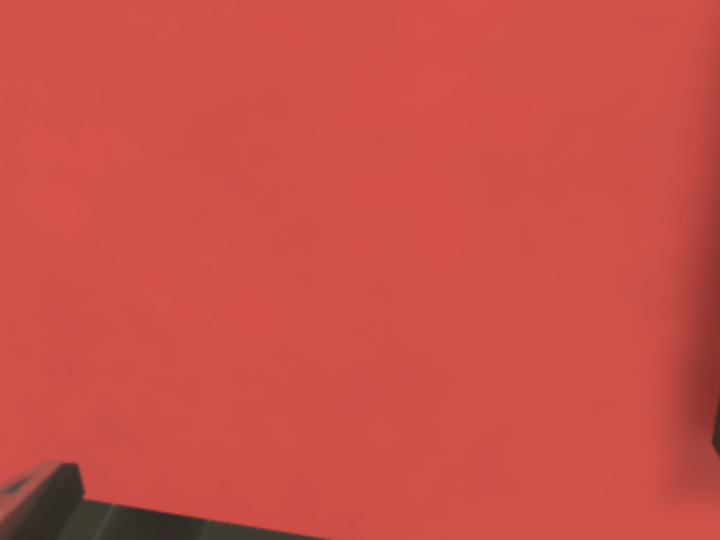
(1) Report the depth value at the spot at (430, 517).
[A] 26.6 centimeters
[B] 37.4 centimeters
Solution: [A]
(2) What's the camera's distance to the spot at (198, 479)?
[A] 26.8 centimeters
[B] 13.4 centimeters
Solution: [A]
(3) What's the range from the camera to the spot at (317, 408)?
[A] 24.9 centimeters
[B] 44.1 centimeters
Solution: [A]
